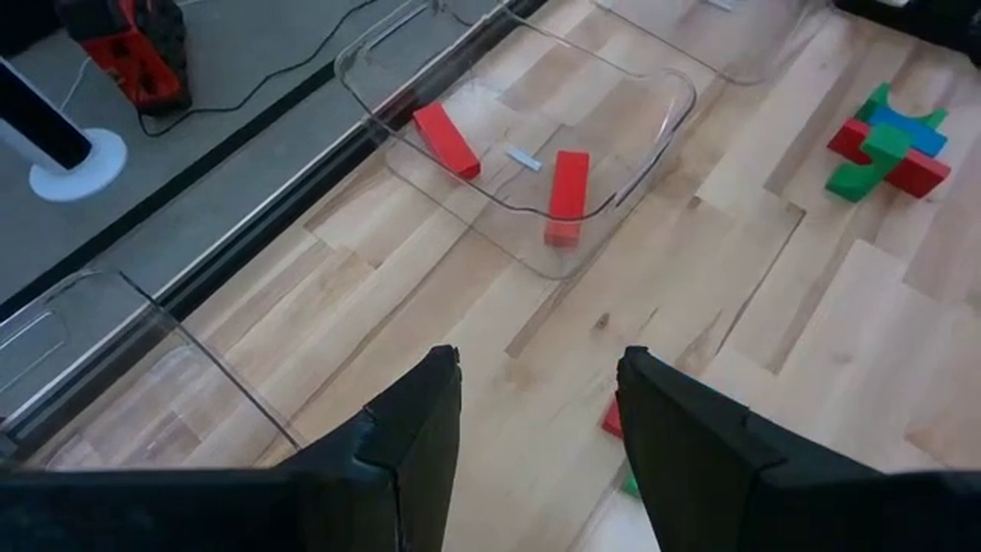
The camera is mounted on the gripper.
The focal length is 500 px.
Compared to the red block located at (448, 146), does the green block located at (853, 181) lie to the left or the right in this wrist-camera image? Right.
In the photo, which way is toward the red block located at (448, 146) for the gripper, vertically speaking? Up.
